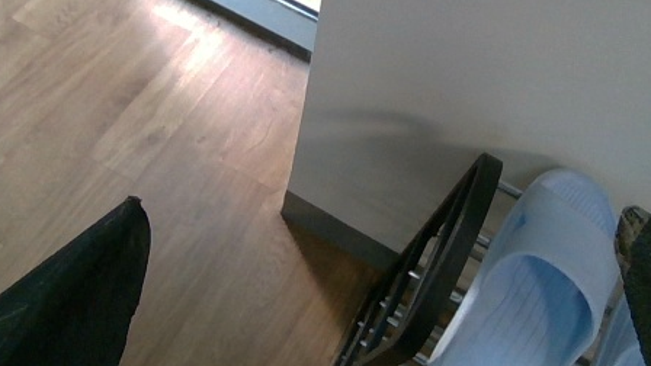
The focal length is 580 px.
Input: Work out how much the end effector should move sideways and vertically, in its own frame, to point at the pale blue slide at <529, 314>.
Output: 14.5 cm right; 29.2 cm down
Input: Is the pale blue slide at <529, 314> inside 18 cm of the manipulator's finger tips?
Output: No
